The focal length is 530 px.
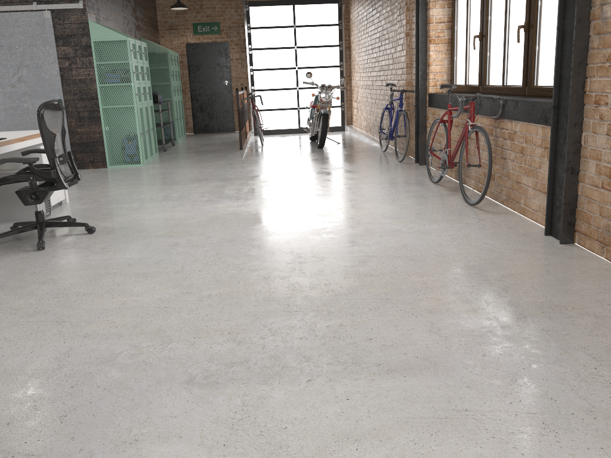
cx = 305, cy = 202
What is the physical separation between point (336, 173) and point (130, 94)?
3.34 m

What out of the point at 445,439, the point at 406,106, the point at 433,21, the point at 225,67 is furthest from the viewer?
the point at 225,67

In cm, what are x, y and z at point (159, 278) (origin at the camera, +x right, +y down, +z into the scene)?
(-89, 47, 324)

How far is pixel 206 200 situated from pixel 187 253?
1706 millimetres

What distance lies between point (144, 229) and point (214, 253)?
39.4 inches

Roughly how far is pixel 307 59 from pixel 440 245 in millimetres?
9758

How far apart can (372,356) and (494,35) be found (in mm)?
4069

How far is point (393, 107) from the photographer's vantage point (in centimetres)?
784

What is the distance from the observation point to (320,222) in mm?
4339

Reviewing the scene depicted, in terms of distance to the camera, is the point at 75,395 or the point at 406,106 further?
the point at 406,106

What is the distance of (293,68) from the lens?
41.3ft

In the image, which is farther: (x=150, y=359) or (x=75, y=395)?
(x=150, y=359)

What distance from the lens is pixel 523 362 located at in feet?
6.94

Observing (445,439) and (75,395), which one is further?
(75,395)

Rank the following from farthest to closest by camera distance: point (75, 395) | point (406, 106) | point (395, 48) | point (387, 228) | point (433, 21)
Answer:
1. point (395, 48)
2. point (406, 106)
3. point (433, 21)
4. point (387, 228)
5. point (75, 395)

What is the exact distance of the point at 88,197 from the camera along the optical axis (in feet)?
19.0

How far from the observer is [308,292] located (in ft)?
9.56

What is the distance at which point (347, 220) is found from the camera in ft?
14.3

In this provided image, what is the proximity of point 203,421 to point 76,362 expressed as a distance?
77cm

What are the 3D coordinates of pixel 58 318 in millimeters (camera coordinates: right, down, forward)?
(-1275, 601, 2725)

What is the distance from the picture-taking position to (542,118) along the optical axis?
3.82m

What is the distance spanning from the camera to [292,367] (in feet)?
7.09

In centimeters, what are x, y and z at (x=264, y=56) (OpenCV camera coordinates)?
(-98, -344, 1251)
